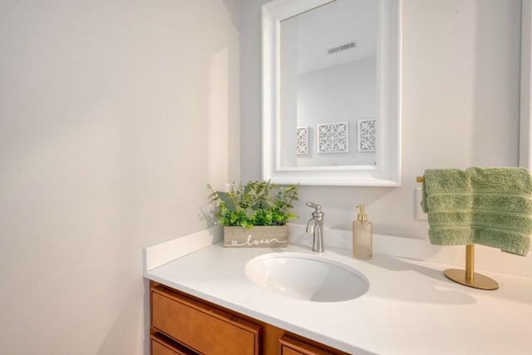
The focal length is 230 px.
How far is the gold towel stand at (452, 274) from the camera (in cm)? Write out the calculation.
Edge pixels: (416, 177), (486, 290)
Physical span ≈ 37.6 cm
Apparent span = √((486 - 416)² + (290 - 177)²) = 133 px
Depth = focal length × physical span / apparent span = 230 × 37.6 / 133 = 65.0 cm
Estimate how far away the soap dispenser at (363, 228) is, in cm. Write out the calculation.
Edge pixels: (362, 204), (362, 259)
Physical span ≈ 19.9 cm
Apparent span = 259 - 204 = 55 px
Depth = focal length × physical span / apparent span = 230 × 19.9 / 55 = 83.2 cm
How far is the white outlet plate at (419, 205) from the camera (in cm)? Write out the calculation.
Edge pixels: (420, 186), (420, 220)
Physical span ≈ 12.1 cm
Apparent span = 220 - 186 = 34 px
Depth = focal length × physical span / apparent span = 230 × 12.1 / 34 = 81.9 cm
